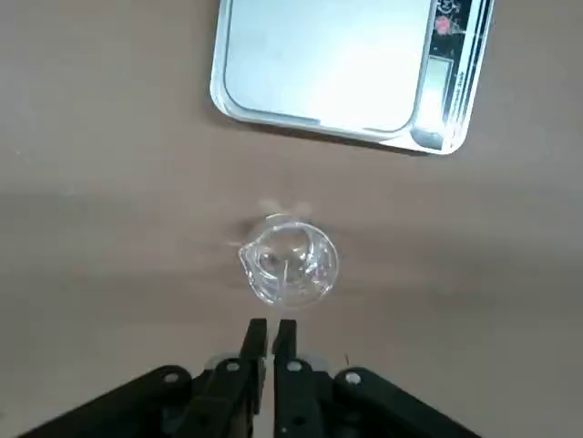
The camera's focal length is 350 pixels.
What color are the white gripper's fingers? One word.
Black.
Estimate, in the real 3D scene, the distance from point (x=112, y=276) to the balance located at (x=341, y=69). Report lengths in inches. Round it. Digits only.
9
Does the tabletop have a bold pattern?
No, it is a mostly plain brownish surface with soft, blurry shading.
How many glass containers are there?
There is one glass container.
